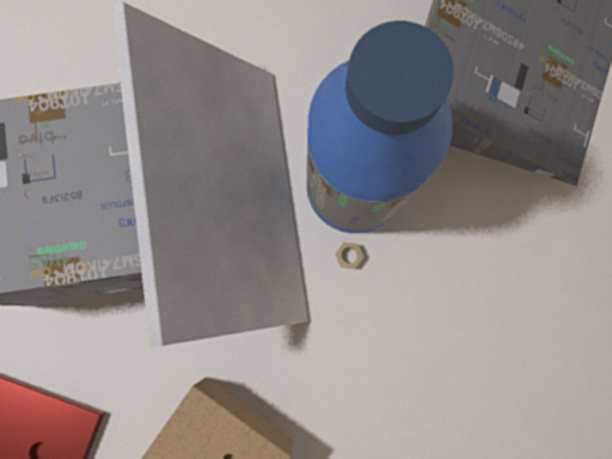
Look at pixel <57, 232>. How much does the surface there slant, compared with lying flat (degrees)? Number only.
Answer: 0
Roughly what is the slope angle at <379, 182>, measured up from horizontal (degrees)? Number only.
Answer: 68
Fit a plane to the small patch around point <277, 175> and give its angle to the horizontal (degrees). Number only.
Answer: 60
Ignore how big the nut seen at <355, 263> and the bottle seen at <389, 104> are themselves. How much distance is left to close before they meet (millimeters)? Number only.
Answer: 6
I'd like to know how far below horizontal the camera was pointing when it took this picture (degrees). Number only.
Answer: 82
